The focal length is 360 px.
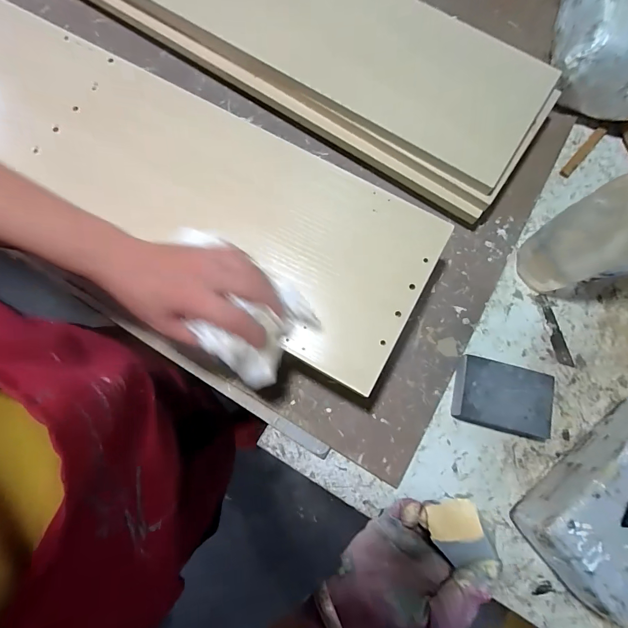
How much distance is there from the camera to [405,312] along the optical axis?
344mm

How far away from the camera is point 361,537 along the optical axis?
11.69 inches

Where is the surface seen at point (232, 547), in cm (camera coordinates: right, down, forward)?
(-25.3, 72.1, 110.2)

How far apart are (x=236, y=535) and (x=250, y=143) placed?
118.4cm

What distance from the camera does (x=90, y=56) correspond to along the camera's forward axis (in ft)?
1.35

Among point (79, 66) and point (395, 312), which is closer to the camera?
point (395, 312)

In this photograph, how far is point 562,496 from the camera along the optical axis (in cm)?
34.5

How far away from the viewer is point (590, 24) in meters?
0.44

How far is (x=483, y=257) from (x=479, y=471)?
252mm

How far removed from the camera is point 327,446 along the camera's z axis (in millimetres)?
386

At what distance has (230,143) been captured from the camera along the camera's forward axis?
37.5 cm

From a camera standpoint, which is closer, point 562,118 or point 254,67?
point 254,67

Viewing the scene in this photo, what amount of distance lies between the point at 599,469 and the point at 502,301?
0.20 m

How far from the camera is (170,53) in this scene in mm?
510

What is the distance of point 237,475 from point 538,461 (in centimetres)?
101.8

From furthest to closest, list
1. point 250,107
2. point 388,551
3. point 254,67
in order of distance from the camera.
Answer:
1. point 250,107
2. point 254,67
3. point 388,551

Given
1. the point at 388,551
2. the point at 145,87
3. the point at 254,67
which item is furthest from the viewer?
the point at 254,67

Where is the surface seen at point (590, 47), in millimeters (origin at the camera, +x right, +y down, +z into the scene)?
(326, -314, 422)

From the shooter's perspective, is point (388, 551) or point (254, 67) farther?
point (254, 67)

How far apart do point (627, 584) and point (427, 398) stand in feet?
0.73

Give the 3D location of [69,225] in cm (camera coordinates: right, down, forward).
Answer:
(-19.0, -6.9, 27.8)

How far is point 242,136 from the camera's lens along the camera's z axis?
1.246 ft

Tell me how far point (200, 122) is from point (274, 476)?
1.12 meters
